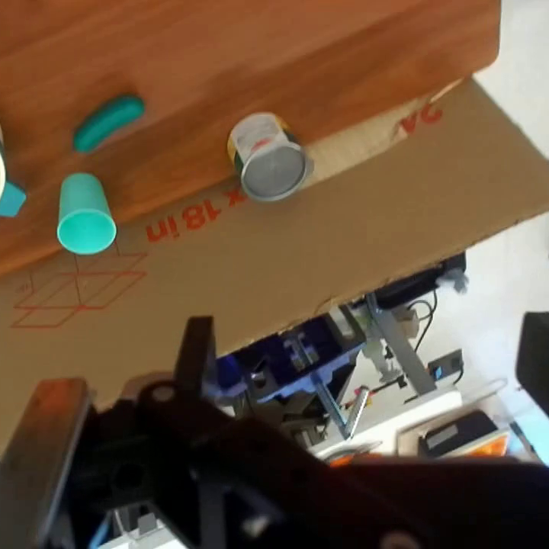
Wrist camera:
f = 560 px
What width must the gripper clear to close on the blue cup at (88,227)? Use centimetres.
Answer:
4.1
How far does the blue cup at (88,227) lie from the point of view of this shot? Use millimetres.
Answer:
484
